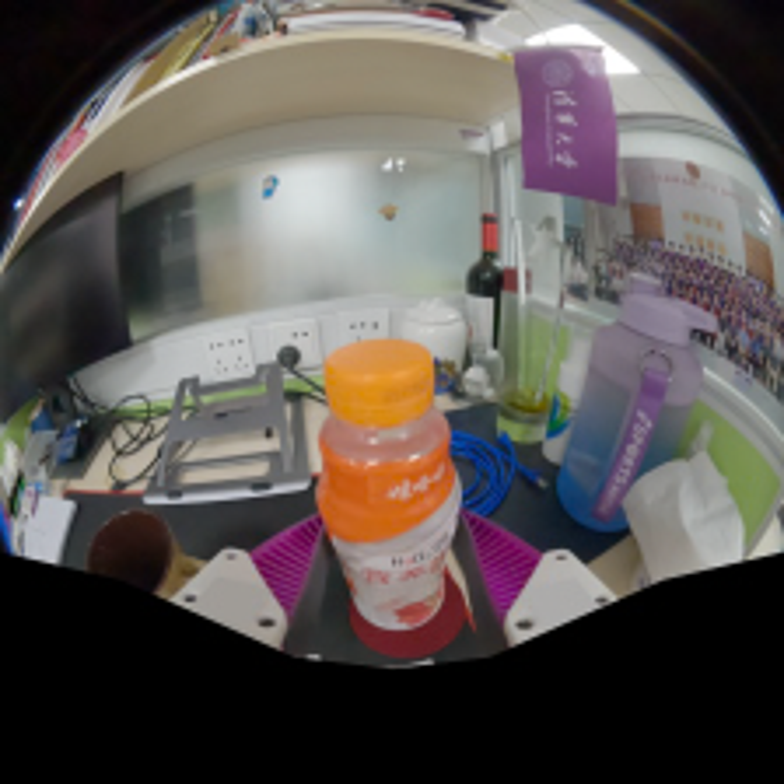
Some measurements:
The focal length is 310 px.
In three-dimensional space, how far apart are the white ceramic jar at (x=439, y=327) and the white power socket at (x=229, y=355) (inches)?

approx. 13 inches

